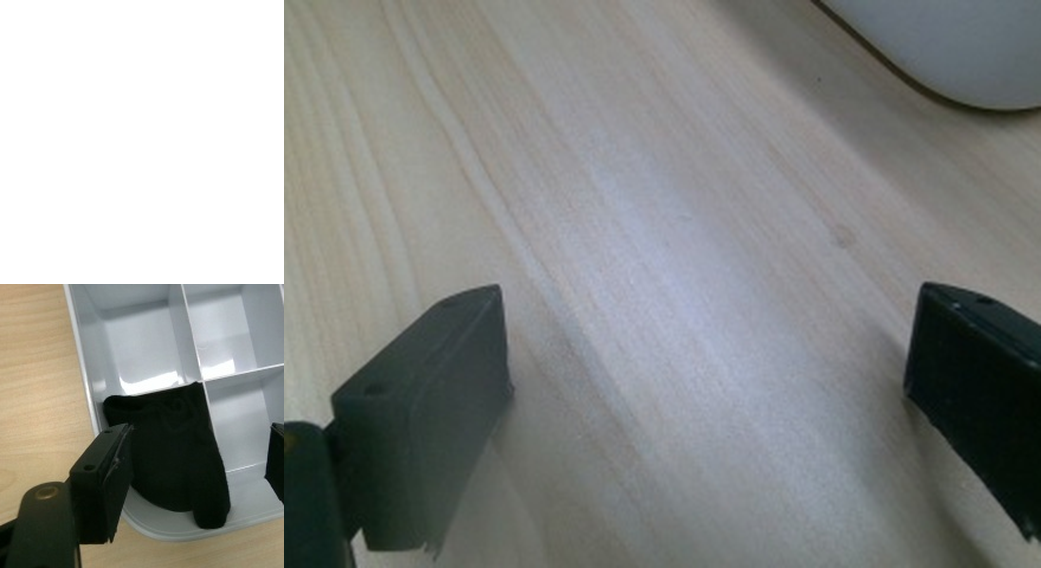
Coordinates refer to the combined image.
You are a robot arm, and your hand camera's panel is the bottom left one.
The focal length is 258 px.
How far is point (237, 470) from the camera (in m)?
0.207
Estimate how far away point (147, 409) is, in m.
0.143
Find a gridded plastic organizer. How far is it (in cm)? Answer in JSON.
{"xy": [232, 361], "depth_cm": 20.8}
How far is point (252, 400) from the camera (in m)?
0.209
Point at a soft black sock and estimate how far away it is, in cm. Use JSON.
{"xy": [177, 453], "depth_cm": 14.6}
